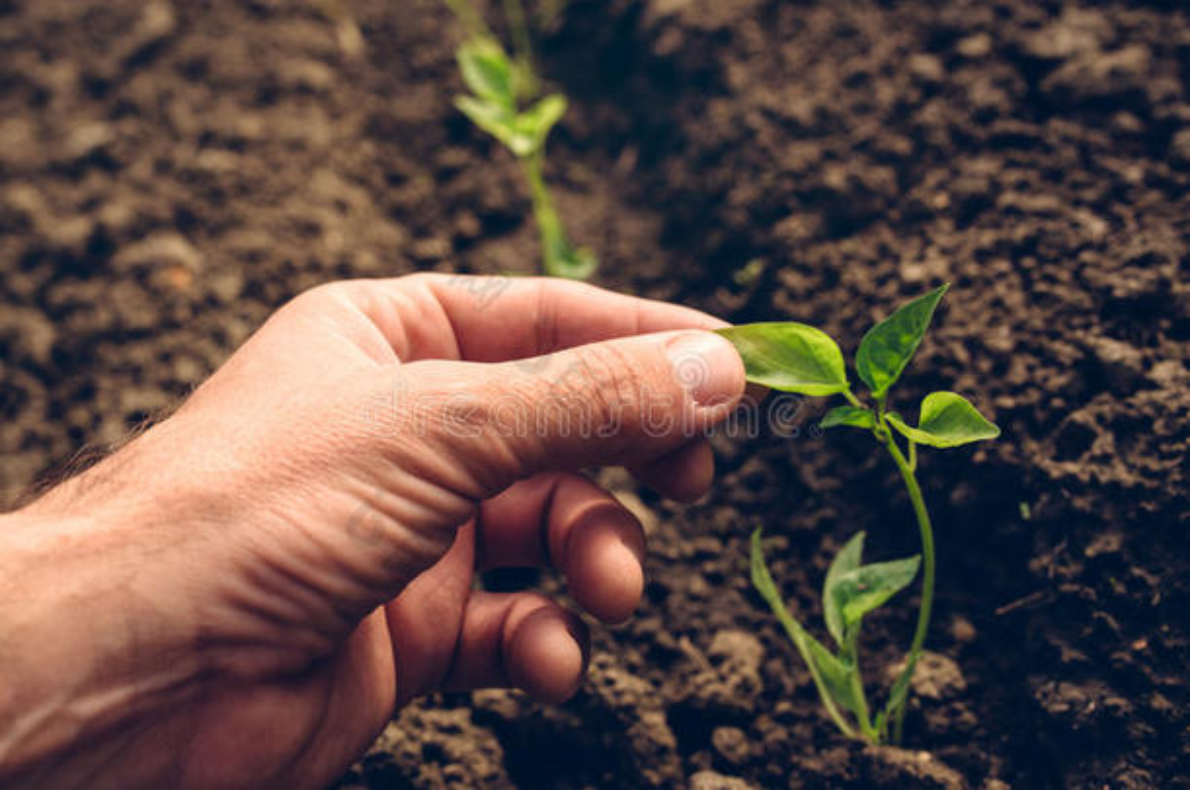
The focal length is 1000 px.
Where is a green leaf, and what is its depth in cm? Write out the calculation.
Position in the image: (806, 644)
Endpoints: (752, 535), (853, 736)
Span in pixels = sqrt((853 - 752)**2 + (736 - 535)**2) = 225 px
Actual span ~ 4.2 cm
Depth = focal length * actual span / span in pixels = 1000 * 4.2 / 225 = 18.7 cm
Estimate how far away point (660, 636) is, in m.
0.224
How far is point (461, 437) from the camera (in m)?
0.166
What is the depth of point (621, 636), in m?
0.227
